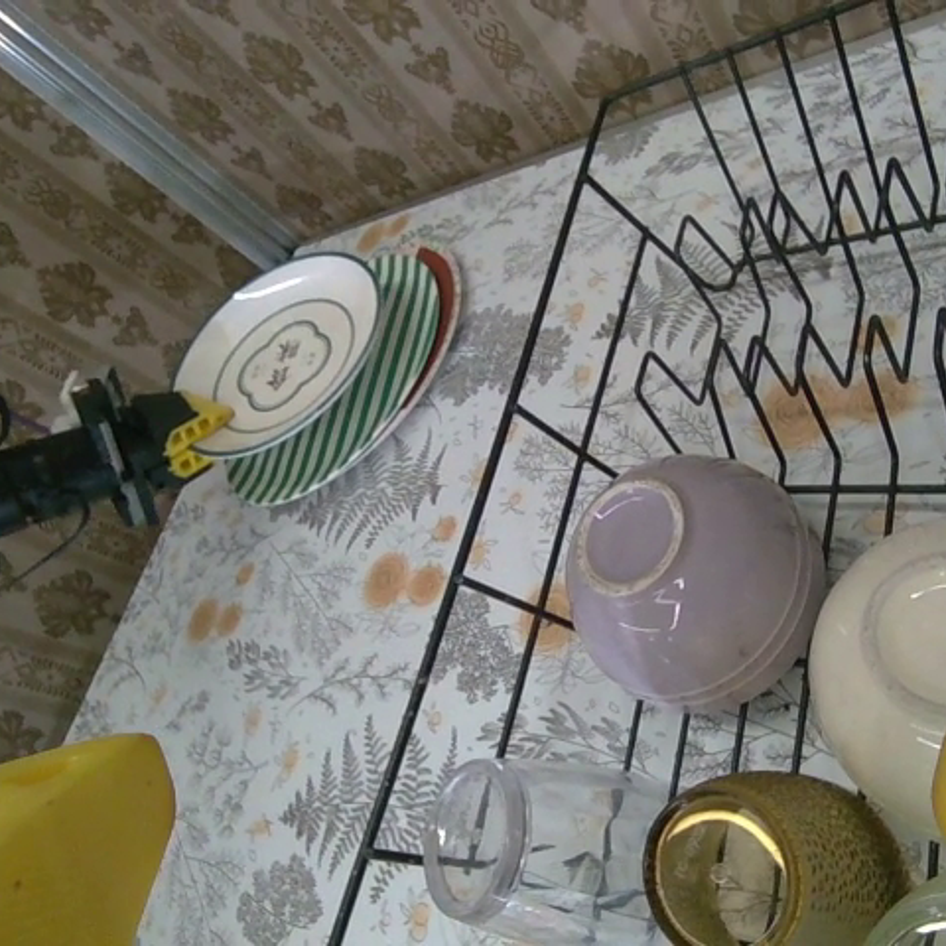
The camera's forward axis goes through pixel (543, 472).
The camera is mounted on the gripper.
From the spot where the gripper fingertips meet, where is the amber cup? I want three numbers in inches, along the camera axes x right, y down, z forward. (2.5, 2.8, 4.6)
